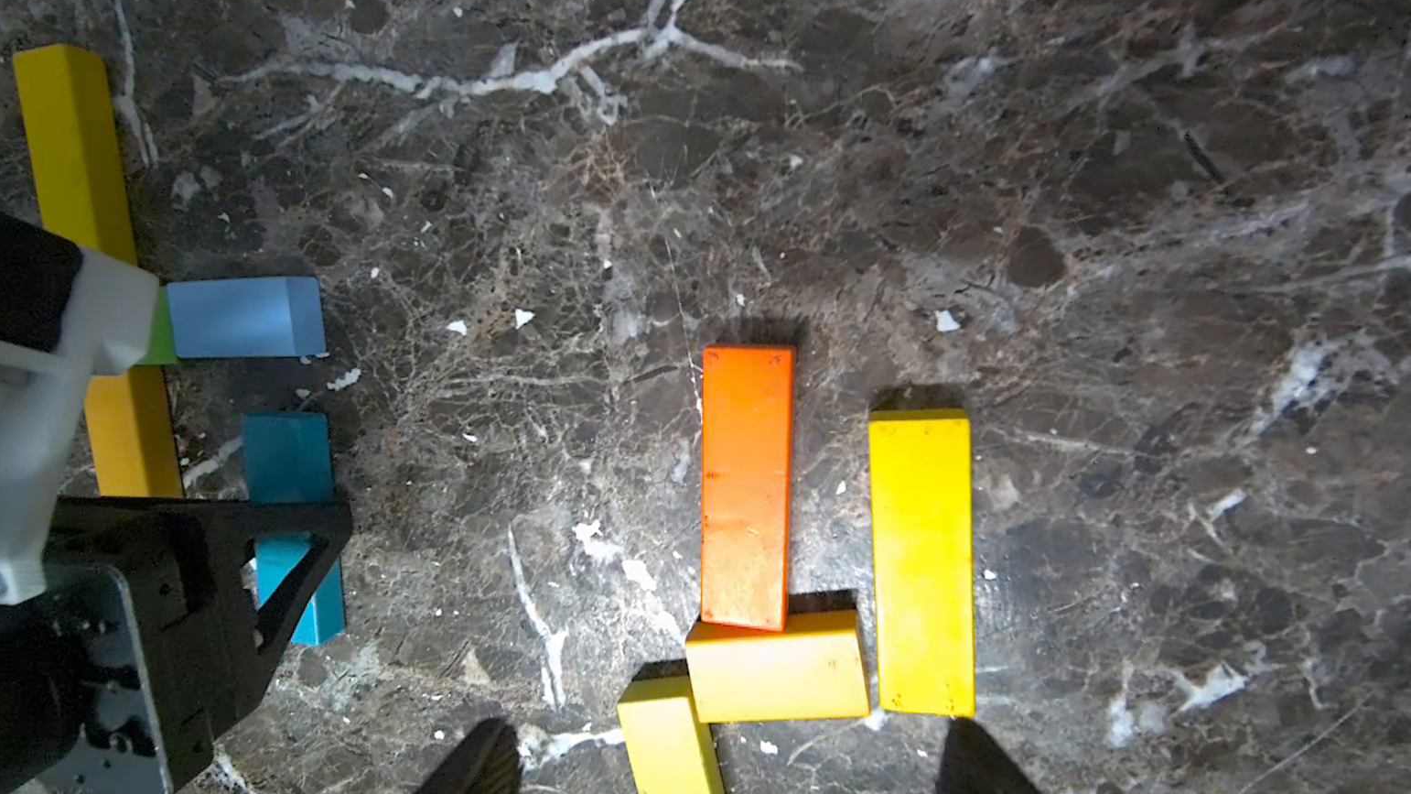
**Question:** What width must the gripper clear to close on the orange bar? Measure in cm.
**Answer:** 3.0

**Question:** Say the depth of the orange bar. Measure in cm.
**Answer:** 20.3

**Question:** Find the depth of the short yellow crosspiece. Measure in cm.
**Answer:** 20.9

